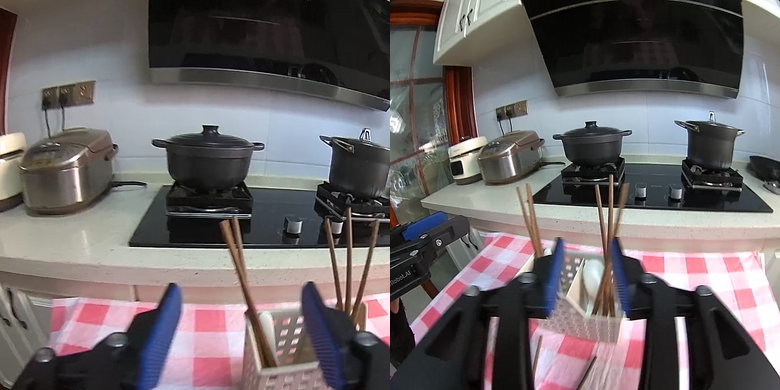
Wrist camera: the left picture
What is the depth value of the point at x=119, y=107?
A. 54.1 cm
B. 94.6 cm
B.
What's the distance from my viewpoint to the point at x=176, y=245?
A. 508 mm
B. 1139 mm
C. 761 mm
A.
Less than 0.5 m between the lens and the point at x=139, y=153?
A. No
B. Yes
A.
